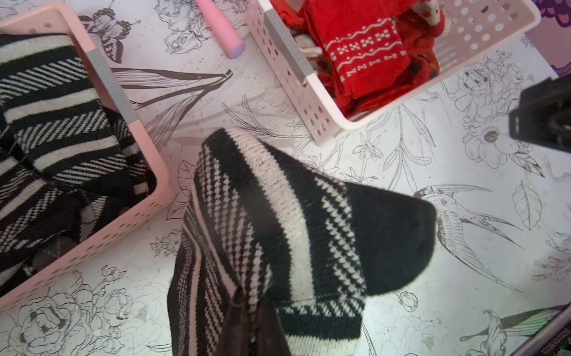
point (x=185, y=50) depth from viewpoint (centimeters) ... 30
the black-and-white striped sock at pixel (x=274, y=230) vs point (x=100, y=340) nearer ... black-and-white striped sock at pixel (x=274, y=230)
point (x=461, y=39) z distance from camera (centimeters) ... 38
point (x=386, y=291) camera distance (centimeters) ... 10
shallower of point (x=424, y=130) and point (x=68, y=291) ... point (x=68, y=291)
measured distance point (x=424, y=130) to the black-and-white striped sock at pixel (x=274, y=230) (centimeters) ... 34
